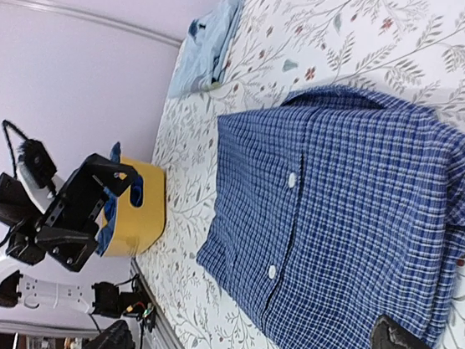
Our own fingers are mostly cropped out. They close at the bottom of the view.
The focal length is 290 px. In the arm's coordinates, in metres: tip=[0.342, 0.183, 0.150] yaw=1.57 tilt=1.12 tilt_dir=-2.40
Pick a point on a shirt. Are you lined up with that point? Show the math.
Shirt: at (350, 200)
Spot straight below the gripper: (398, 298)
Offset right in the image ≈ -0.028 m
Offset up in the image ≈ 0.072 m
Image right, in the arm's axes = (cos(yaw), sin(yaw)) = (cos(1.57), sin(1.57)) = (0.001, 1.000)
Image up, in the arm's axes = (-sin(yaw), cos(yaw)) = (-1.000, 0.001)
Move = offset right * image right + offset up * image up = -0.028 * (0.001, 1.000) + 0.072 * (-1.000, 0.001) = (-0.072, -0.028) m
New position = tip + move = (0.342, 0.183) + (-0.072, -0.028) = (0.270, 0.155) m
Length of the move = sqrt((-0.072)^2 + (-0.028)^2) = 0.077 m
Lined up (within 0.02 m)? 0.077 >= 0.02, so no
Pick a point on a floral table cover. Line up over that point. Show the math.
Floral table cover: at (436, 49)
Spot straight below the gripper: (398, 298)
Offset right in the image ≈ 0.062 m
Offset up in the image ≈ 0.182 m
Image right, in the arm's axes = (cos(yaw), sin(yaw)) = (cos(1.57), sin(1.57)) = (0.001, 1.000)
Image up, in the arm's axes = (-sin(yaw), cos(yaw)) = (-1.000, 0.001)
Move = offset right * image right + offset up * image up = 0.062 * (0.001, 1.000) + 0.182 * (-1.000, 0.001) = (-0.182, 0.062) m
New position = tip + move = (0.342, 0.183) + (-0.182, 0.062) = (0.160, 0.245) m
Length of the move = sqrt((-0.182)^2 + 0.062^2) = 0.192 m
Lined up to begin with (within 0.02 m)? 0.192 >= 0.02, so no
